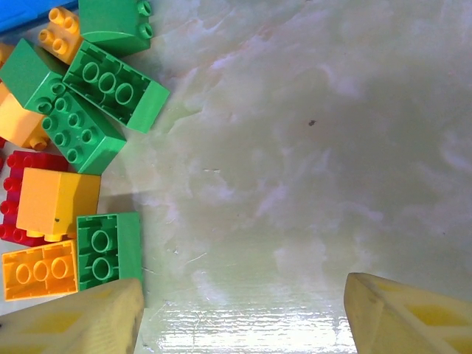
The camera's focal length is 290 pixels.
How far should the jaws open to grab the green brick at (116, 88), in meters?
It's about 0.031m across.
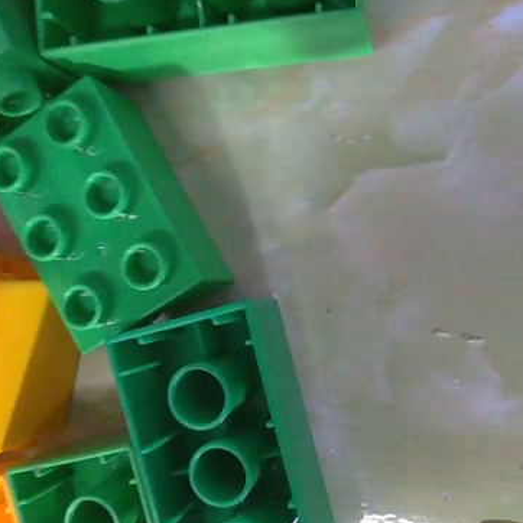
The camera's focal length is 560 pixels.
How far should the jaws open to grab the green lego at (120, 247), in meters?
It's about 0.035m across.
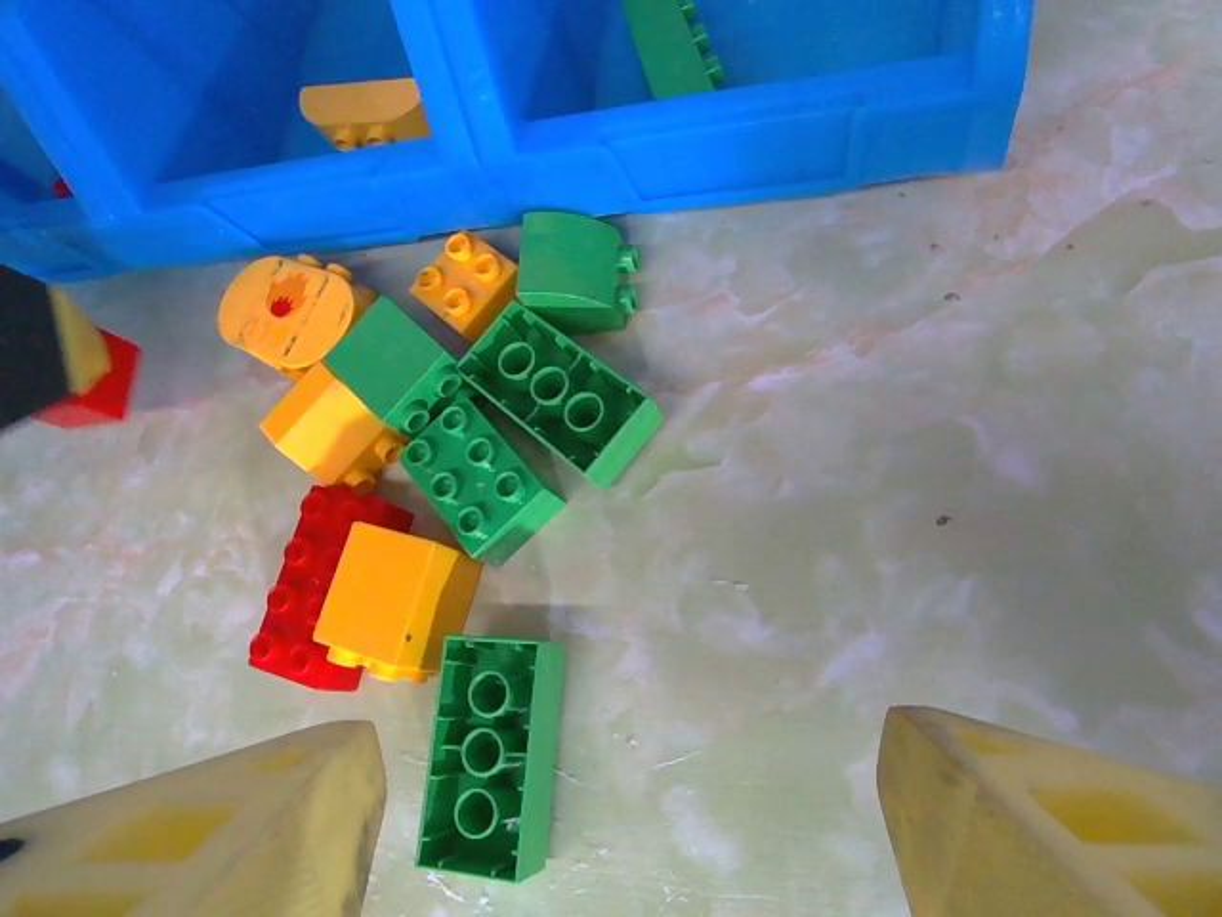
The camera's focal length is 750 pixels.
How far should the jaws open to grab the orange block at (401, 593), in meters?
It's about 0.042m across.
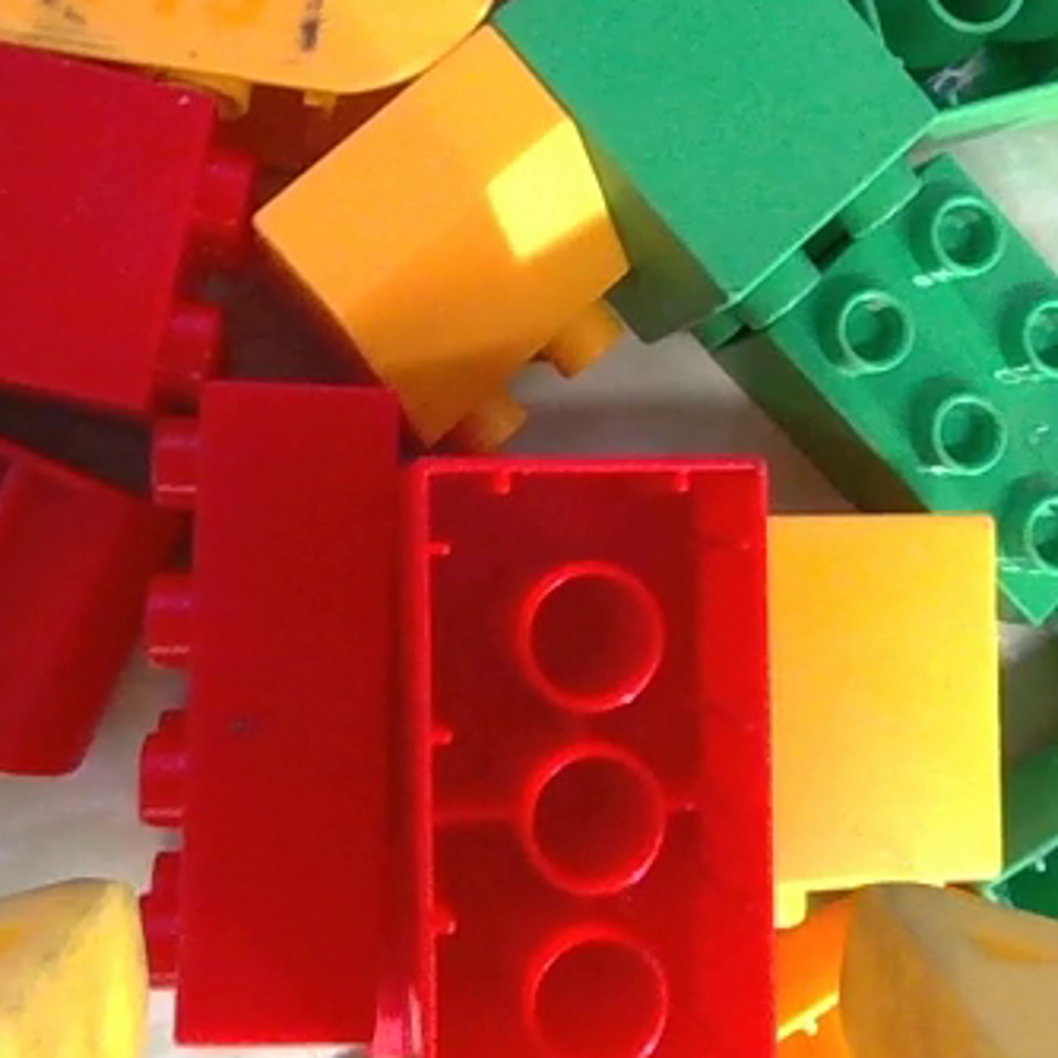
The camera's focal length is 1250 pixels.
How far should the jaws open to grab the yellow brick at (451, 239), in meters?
It's about 0.031m across.
